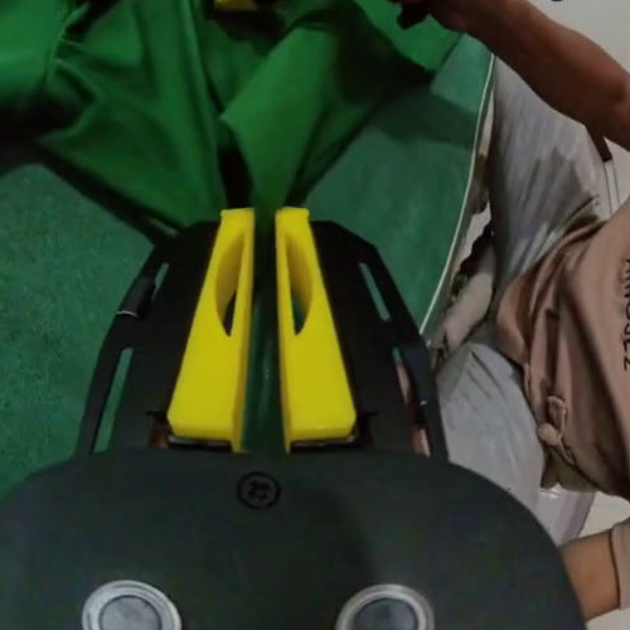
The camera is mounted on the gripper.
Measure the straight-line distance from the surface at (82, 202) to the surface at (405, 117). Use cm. 32.0
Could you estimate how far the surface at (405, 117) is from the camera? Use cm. 33.0
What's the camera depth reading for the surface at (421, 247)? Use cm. 32.1
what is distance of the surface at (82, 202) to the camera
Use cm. 18.4
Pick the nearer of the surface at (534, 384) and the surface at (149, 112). surface at (149, 112)
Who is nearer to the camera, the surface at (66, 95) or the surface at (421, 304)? surface at (66, 95)
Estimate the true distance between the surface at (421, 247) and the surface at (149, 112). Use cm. 25.8
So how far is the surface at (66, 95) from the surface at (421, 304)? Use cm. 31.9
